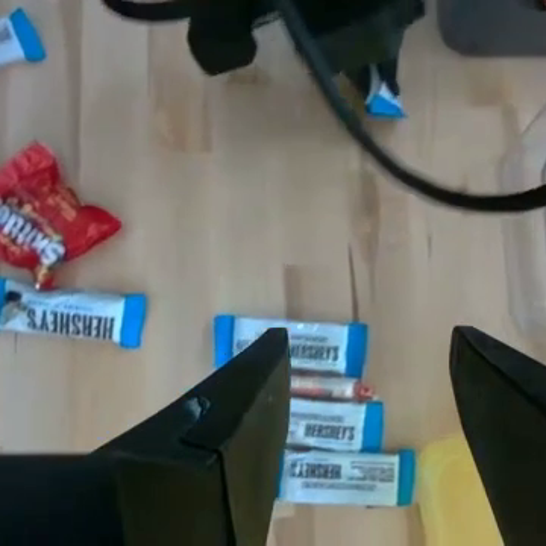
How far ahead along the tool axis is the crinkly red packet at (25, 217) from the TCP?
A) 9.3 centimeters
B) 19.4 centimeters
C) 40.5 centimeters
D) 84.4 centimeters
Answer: B) 19.4 centimeters
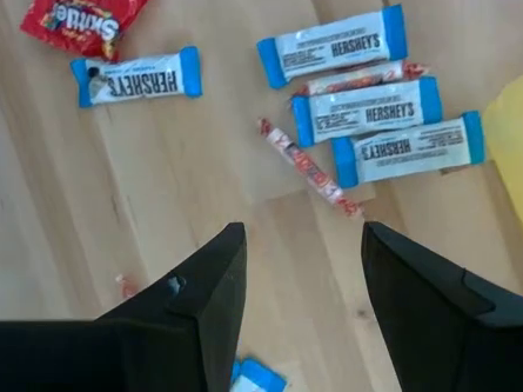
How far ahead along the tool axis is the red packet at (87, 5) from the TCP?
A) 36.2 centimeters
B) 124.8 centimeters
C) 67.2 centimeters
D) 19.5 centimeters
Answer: D) 19.5 centimeters
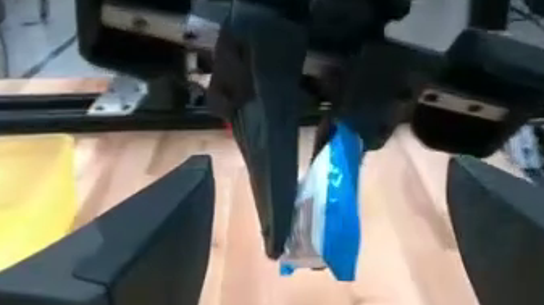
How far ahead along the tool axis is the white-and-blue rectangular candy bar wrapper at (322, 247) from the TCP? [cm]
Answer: 2.7 centimeters
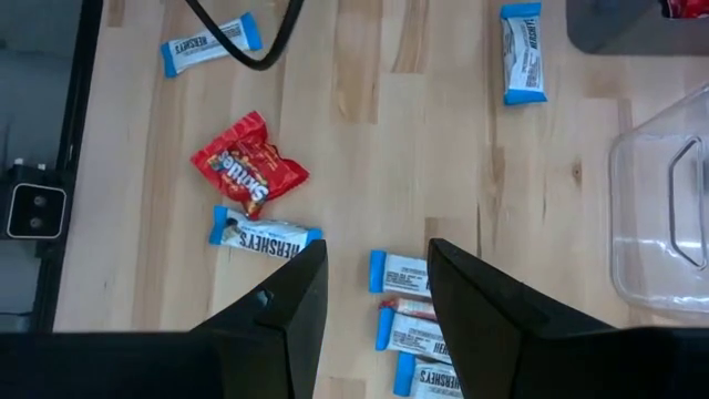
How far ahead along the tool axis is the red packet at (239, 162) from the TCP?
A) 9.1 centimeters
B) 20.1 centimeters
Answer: B) 20.1 centimeters
